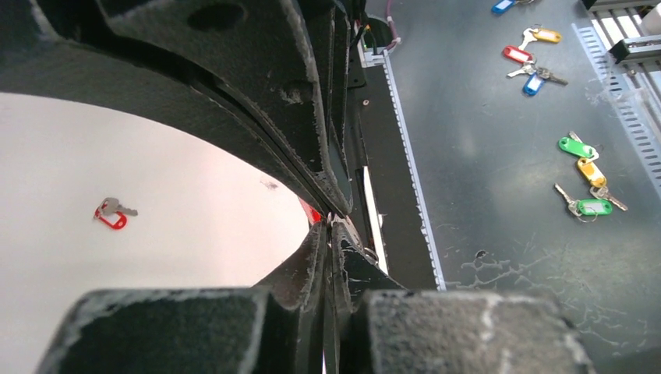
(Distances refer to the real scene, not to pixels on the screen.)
| range pixel (257,269) to pixel (145,212) | 18 cm |
| camera-to-pixel (145,212) distance | 46 cm |
| depth to pixel (572,171) | 48 cm |
